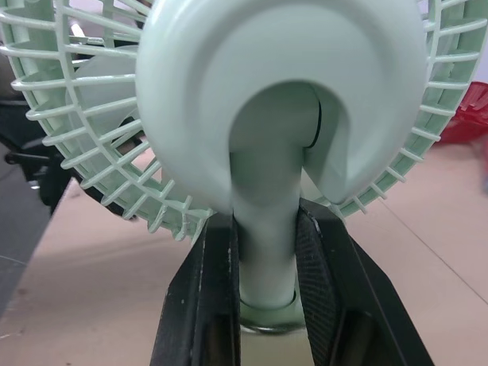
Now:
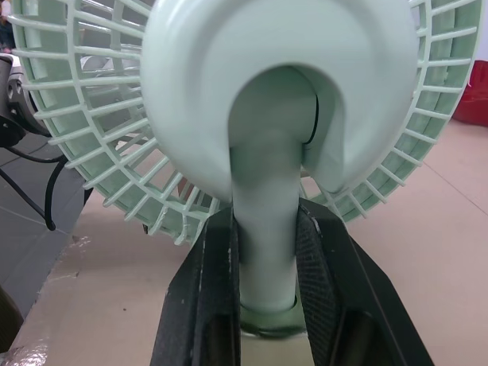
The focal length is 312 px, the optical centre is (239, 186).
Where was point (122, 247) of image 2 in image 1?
[71, 296]
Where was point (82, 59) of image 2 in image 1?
moved
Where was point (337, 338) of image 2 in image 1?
on the gripper
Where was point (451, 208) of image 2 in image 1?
[383, 229]
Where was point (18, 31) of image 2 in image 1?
moved
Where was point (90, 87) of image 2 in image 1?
moved
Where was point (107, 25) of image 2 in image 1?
moved
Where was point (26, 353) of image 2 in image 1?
out of view
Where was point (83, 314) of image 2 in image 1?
out of view
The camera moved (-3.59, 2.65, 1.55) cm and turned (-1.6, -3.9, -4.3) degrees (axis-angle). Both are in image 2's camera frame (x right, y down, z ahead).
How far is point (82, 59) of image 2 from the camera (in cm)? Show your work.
Same point in image 1: it moved, so can't triangulate
Depth by eye ~ 8.8 cm
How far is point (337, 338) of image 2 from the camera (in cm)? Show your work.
Same point in image 1: it moves with the camera, so can't triangulate
Depth by eye ~ 6.2 cm
